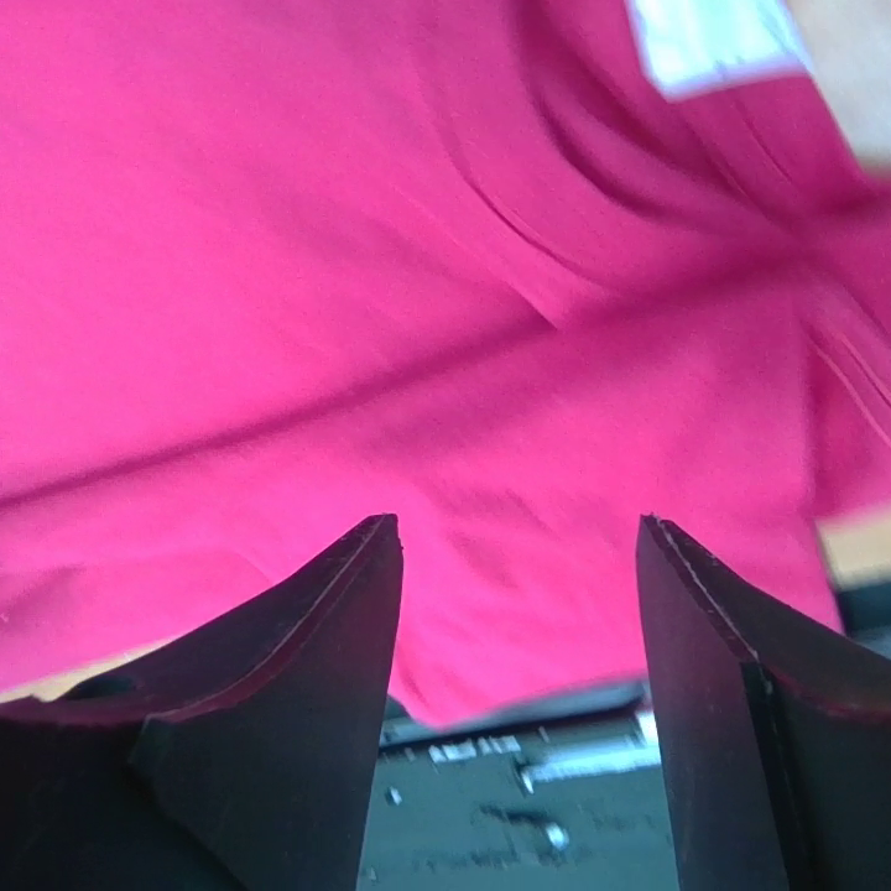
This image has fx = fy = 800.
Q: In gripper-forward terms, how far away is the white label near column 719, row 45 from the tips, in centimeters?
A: 9.5 centimeters ahead.
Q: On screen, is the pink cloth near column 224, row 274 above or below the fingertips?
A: In the picture, the pink cloth near column 224, row 274 is above the fingertips.
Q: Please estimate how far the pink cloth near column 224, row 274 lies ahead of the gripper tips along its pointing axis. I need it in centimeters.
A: Around 10.6 centimeters to go.
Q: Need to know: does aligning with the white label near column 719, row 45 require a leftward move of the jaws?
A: no
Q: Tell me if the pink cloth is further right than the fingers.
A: no
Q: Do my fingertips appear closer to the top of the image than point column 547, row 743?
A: Yes.
